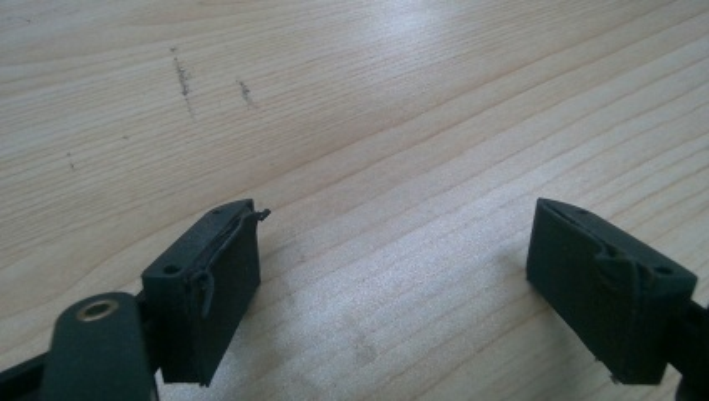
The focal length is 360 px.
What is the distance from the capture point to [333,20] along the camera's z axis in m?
0.155

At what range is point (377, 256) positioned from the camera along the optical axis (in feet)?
0.346

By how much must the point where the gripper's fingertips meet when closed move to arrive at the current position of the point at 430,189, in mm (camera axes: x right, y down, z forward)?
(14, -10, 3)

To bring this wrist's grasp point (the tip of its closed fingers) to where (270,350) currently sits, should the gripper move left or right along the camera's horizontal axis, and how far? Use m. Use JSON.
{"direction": "left", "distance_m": 0.032}

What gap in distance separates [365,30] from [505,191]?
8.9cm

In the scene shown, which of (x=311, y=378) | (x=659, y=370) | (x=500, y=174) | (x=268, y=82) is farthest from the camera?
(x=268, y=82)

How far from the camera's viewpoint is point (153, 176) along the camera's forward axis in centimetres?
11.9

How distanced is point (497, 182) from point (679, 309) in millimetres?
64

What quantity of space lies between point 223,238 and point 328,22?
117 millimetres

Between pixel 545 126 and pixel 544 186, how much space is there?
26 millimetres

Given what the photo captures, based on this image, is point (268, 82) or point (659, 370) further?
point (268, 82)

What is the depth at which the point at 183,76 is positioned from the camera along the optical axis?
0.461ft

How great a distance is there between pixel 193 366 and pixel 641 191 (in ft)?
0.444

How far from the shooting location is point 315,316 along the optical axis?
98 mm

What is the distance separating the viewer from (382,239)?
108 millimetres

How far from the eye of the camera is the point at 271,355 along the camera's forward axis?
3.66 inches

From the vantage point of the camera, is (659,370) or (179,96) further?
(179,96)

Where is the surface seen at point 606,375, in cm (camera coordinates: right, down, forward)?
(6.3, 4.4, 9.0)

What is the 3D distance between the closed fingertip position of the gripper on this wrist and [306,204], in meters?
0.026

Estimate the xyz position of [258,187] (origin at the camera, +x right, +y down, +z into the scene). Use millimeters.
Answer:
(-30, -4, 117)

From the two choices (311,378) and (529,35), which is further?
(529,35)

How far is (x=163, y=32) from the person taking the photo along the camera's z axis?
0.153 m

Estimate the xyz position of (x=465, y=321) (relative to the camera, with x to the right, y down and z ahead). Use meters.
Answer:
(0.030, 0.033, 0.097)

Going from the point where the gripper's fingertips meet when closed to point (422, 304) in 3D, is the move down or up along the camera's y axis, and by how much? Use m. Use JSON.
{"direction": "down", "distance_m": 0.022}

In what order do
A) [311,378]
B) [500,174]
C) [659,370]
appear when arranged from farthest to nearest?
1. [500,174]
2. [311,378]
3. [659,370]

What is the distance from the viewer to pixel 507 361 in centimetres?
9.2
